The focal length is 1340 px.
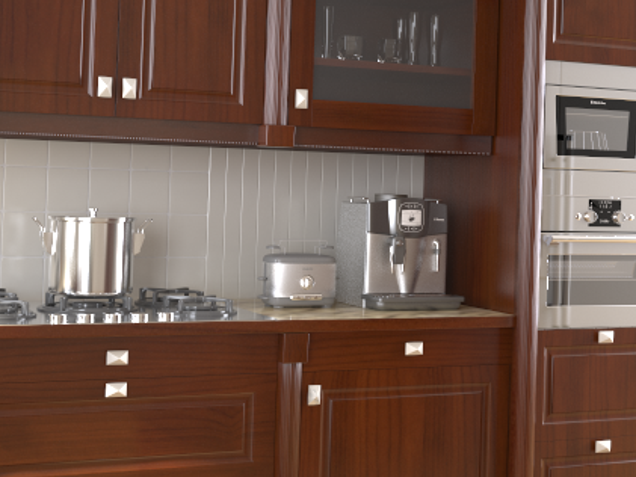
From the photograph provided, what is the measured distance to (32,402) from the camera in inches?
127

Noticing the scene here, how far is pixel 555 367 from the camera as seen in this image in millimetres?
3763

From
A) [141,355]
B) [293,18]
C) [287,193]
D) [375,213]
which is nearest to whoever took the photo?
[141,355]

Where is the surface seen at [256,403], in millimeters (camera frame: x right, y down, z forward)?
(-153, 415, 3429)

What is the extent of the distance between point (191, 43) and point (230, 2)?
6.0 inches

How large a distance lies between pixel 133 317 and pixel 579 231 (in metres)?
1.31

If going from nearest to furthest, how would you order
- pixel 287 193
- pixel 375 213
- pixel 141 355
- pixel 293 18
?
1. pixel 141 355
2. pixel 293 18
3. pixel 375 213
4. pixel 287 193

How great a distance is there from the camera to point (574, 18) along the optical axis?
3.74 m

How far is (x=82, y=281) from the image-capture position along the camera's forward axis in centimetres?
345

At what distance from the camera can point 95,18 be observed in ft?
11.0

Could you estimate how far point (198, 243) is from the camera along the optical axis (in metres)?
3.96

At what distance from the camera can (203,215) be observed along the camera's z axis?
3958mm

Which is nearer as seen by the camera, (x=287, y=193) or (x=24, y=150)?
(x=24, y=150)

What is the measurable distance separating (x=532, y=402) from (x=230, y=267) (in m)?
0.98

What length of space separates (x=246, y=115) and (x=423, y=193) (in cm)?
90

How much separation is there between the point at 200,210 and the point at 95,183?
0.31 meters

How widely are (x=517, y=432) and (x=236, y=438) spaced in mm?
786

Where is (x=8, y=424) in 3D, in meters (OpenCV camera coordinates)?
(-0.71, 0.43, 3.20)

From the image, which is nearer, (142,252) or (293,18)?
(293,18)

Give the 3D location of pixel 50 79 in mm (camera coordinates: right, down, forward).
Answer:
(-651, -391, 3310)

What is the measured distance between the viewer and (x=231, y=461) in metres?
3.42

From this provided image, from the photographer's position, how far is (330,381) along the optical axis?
3.50 metres
